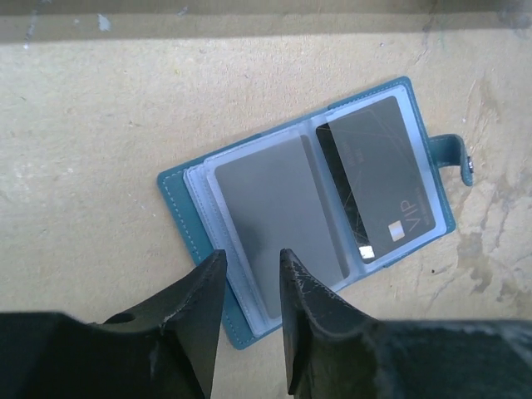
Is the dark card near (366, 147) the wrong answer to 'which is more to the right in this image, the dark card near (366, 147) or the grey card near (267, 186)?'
no

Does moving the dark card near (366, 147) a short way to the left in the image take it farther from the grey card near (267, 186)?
no

